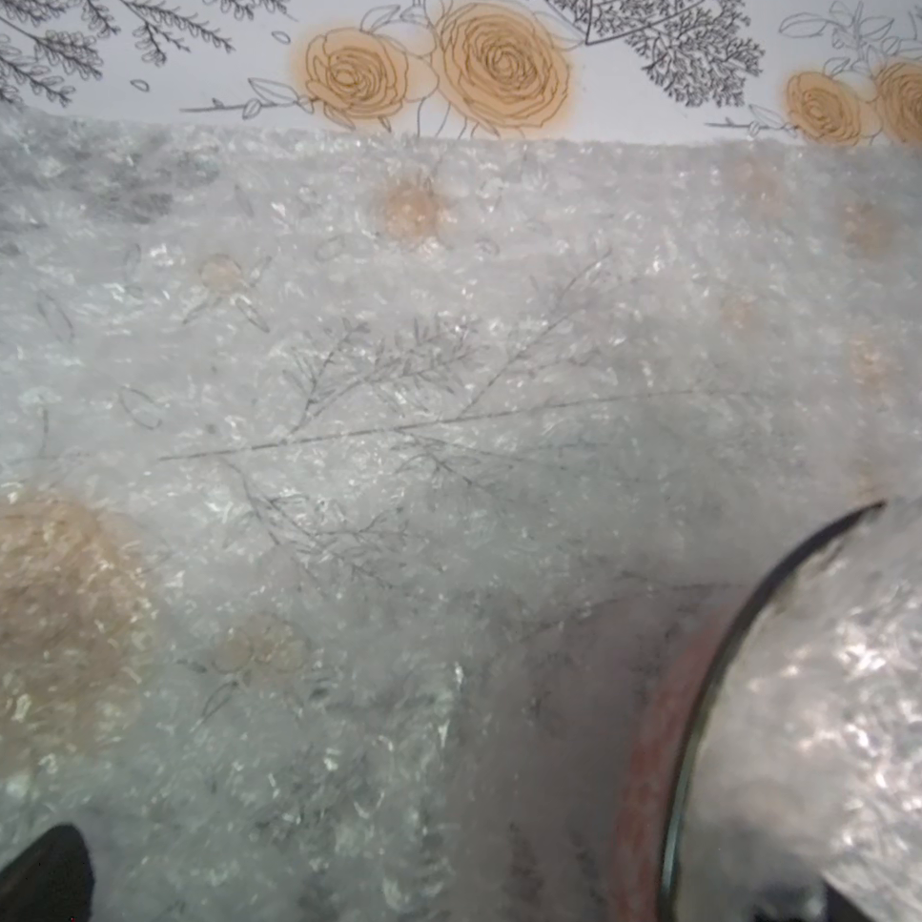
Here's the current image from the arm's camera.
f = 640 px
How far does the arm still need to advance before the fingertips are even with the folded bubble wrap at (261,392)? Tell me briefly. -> 68 mm in the pointing direction.
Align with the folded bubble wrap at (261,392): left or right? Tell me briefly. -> Hmm, left.
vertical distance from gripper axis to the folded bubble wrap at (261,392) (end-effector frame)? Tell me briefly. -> 43 mm up in the tool frame.
